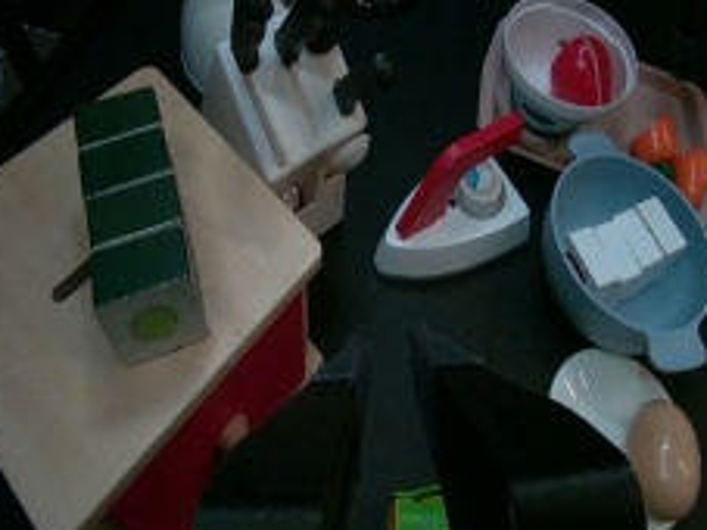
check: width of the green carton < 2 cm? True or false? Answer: false
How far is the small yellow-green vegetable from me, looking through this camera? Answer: 26.3 cm from the camera.
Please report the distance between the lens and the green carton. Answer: Roughly 20.2 cm from the viewpoint.
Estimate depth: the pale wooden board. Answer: Somewhere near 21.0 cm.
